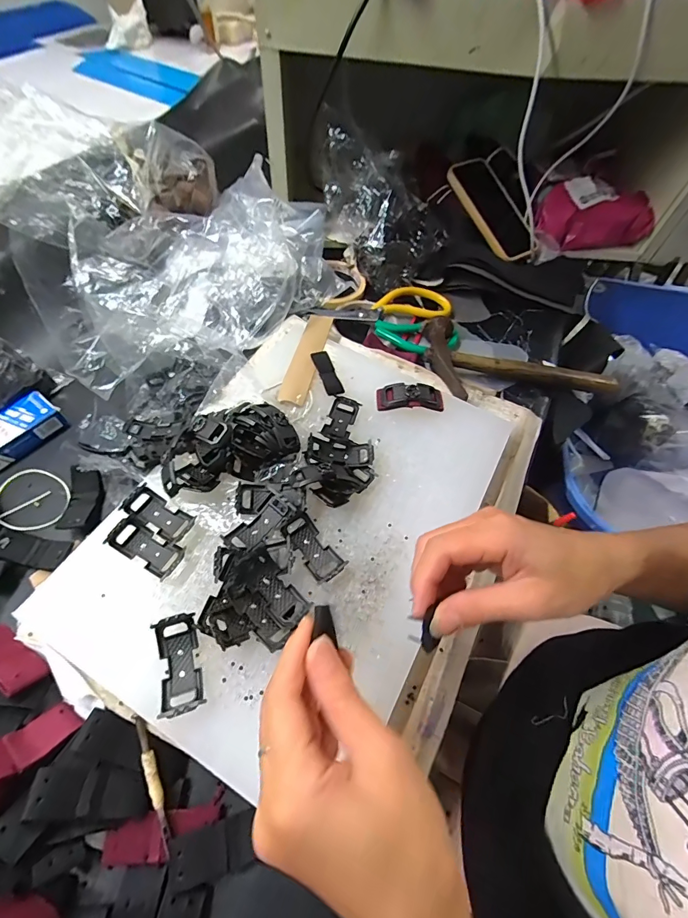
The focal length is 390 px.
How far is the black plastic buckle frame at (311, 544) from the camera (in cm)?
30.7
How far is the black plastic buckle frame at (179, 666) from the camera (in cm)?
26.1
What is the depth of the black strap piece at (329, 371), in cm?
40.2
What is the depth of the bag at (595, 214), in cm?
59.0
